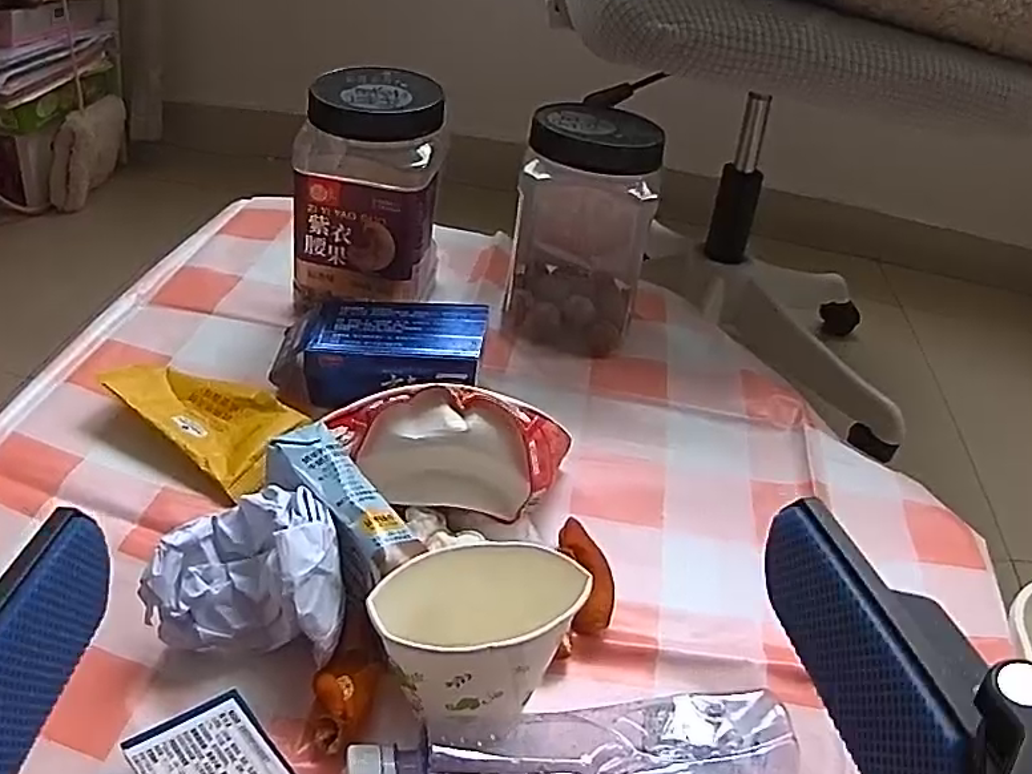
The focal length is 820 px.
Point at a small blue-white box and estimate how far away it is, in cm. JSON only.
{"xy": [355, 347], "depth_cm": 49.5}
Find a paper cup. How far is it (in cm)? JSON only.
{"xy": [472, 624], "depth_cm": 30.2}
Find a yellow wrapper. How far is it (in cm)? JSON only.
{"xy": [222, 426], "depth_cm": 47.3}
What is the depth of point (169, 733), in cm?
28.3
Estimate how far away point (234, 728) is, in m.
0.288
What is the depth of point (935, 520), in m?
0.441
